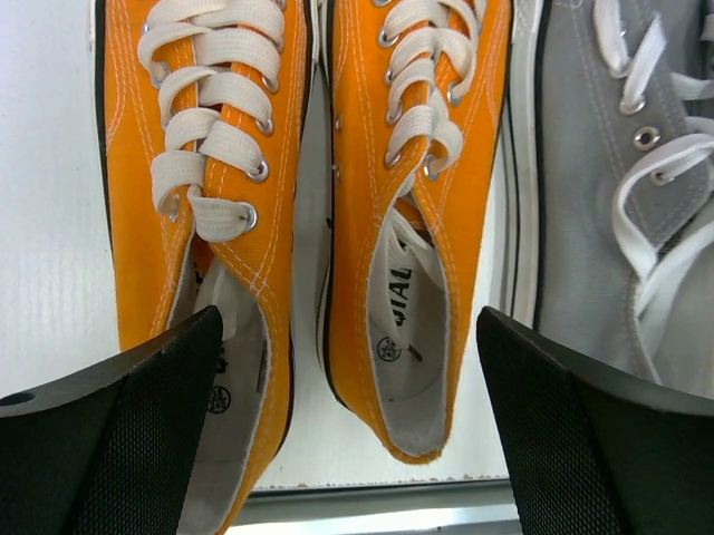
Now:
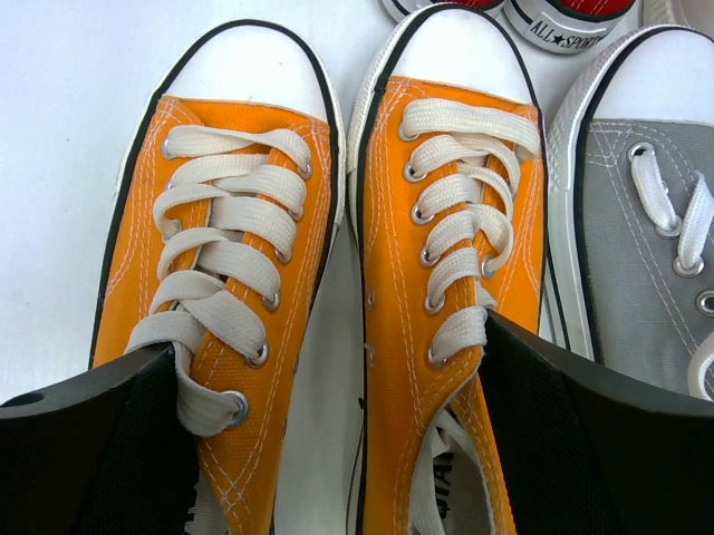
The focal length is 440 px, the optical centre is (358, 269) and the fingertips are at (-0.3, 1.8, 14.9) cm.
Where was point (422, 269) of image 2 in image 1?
[385, 88]
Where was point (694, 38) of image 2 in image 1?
out of view
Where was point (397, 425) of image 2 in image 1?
[359, 225]
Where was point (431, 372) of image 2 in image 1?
[386, 172]
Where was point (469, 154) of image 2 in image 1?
out of view
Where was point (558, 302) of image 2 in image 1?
[513, 147]
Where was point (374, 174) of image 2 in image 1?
[343, 1]
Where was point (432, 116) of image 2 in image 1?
out of view
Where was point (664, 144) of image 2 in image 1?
out of view
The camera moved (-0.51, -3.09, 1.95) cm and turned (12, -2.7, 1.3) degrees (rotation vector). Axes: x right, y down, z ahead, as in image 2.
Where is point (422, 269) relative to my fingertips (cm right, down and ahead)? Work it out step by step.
In image 1: (385, 88)
Lens distortion: small
Without the rotation = (385, 88) rotated by (-12, 2.7, -1.3) degrees = (401, 187)
Shift in y = 187 - 269 = -82 px
Pixels from centre = 187 - 269 = -82 px
Depth = (focal length * move down - pixels from centre * move ahead) / shift = (440 * (-3.09) - (-82) * 1.95) / (-82) = (-1359.6 - (-159.9)) / (-82) = -1199.7 / (-82) = 14.6 cm
Right of the camera = (x - centre x) * depth / focal length = (422 - 358) * 14.6 / 440 = 2.1 cm
Down from the camera = (y - centre y) * depth / focal length = (269 - 269) * 14.6 / 440 = 0.0 cm
Offset = (right, down, depth) - fingertips = (2.1, 0.0, 14.6) - (-0.3, 1.8, 14.9) = (2.4, -1.8, -0.3) cm
Between the fingers? maybe
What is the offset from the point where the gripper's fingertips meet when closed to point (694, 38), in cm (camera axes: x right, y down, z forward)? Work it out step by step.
In image 1: out of view, so can't triangulate
Depth ~ 19.1 cm
Right of the camera ~ 14.8 cm
Down from the camera ~ -10.2 cm
Offset = (right, down, depth) - fingertips = (14.8, -10.2, 19.1) - (-0.3, 1.8, 14.9) = (15.1, -12.0, 4.2) cm
Between the fingers? no
